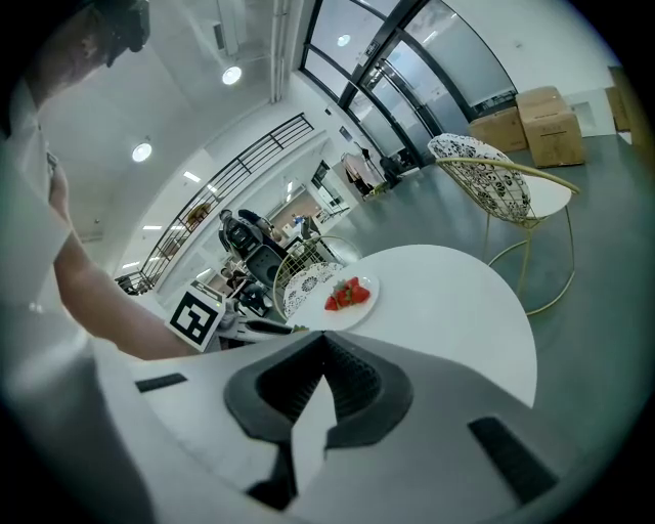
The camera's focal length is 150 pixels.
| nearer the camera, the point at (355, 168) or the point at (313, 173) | point at (355, 168) |
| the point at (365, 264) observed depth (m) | 0.39 |
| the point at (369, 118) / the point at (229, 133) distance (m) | 4.11 |
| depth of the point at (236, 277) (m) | 2.96 |
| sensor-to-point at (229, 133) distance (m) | 3.53 |
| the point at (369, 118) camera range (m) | 3.05 |
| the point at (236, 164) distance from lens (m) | 3.80 |
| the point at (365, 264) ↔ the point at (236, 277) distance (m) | 3.27 |
